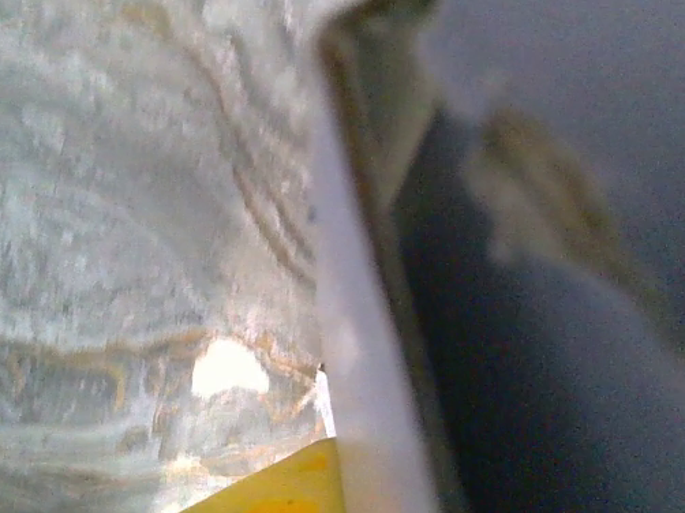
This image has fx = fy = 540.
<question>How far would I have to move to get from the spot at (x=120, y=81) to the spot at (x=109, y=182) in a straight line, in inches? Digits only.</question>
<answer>0.9</answer>
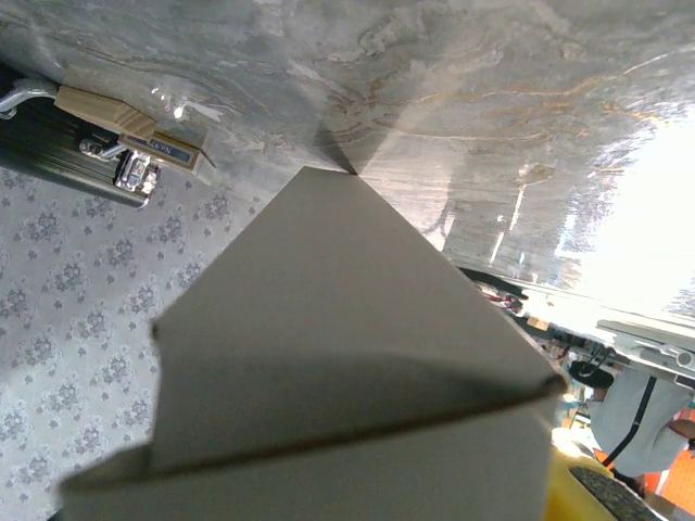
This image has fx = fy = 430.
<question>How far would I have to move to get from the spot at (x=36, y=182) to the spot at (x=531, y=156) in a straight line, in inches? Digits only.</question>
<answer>30.1</answer>
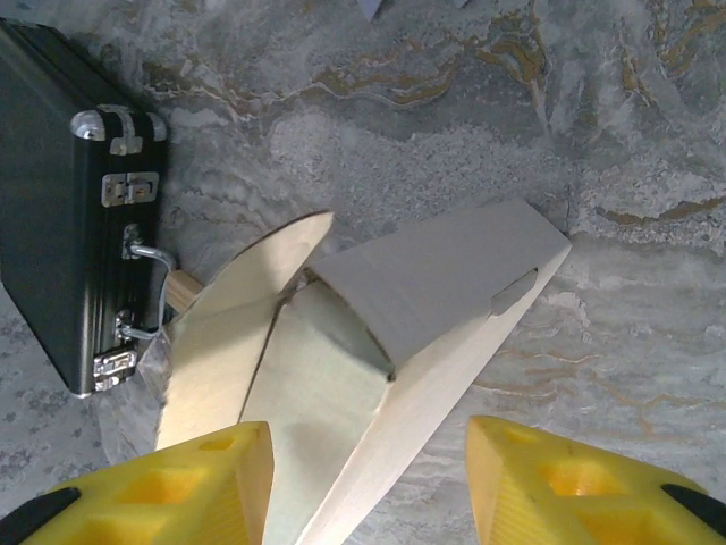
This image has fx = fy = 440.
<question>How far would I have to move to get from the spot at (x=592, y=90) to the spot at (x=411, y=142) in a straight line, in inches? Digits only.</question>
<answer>3.2</answer>
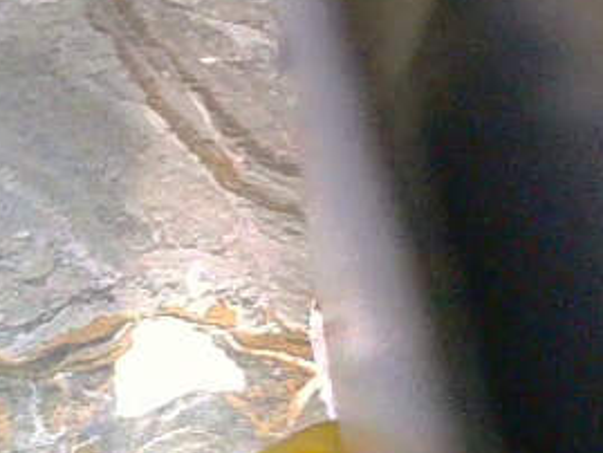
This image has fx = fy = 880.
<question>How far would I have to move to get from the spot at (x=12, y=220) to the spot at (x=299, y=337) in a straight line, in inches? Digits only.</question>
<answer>2.1</answer>
